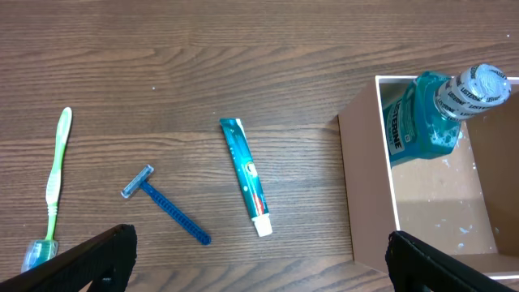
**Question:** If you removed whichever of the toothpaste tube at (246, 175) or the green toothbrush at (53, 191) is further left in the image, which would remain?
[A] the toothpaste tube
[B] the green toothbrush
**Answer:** [A]

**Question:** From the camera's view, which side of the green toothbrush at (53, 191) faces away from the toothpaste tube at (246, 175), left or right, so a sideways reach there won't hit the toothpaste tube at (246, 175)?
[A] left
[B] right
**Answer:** [A]

